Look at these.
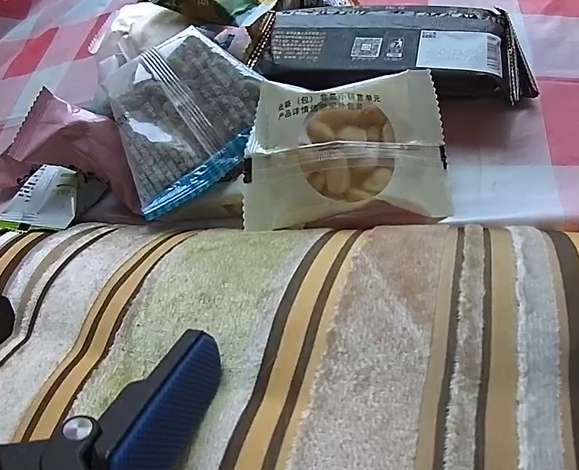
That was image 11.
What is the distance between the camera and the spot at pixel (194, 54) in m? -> Looks like 0.194 m.
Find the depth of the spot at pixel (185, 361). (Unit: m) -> It's about 0.102 m away.
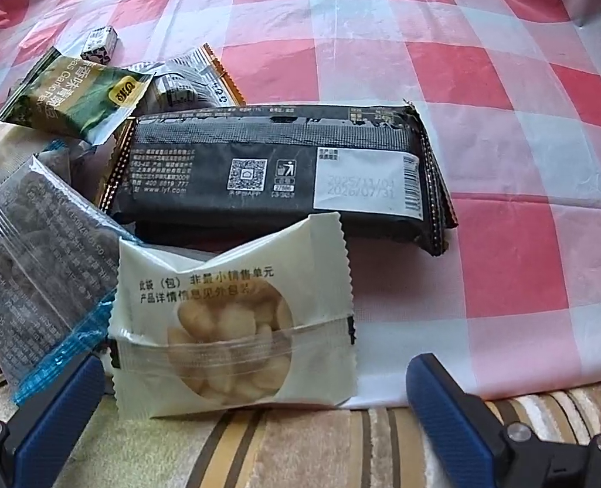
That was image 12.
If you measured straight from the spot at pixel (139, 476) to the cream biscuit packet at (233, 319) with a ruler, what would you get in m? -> Approximately 0.056 m.
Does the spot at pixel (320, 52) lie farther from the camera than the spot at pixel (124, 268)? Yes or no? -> Yes.
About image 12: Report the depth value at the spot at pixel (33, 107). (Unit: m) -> That's 0.125 m.
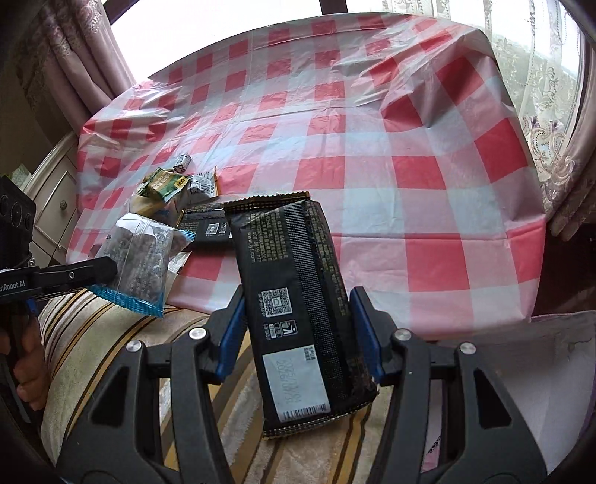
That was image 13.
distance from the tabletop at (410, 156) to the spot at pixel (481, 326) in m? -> approx 0.198 m
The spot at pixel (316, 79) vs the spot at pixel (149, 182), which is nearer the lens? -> The spot at pixel (149, 182), it seems.
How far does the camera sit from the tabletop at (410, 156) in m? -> I'd say 0.240 m.
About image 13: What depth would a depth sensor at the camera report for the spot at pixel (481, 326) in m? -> About 0.126 m.
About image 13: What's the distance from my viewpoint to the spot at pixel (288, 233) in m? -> Maybe 0.123 m.
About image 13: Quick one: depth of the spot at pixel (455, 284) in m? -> Looks like 0.151 m.
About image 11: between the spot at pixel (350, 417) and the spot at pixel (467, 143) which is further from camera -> The spot at pixel (467, 143) sits farther back.
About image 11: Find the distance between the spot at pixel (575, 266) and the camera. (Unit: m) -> About 0.116 m from the camera.
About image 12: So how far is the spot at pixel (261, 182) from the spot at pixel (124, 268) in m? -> Around 0.055 m, point to point.
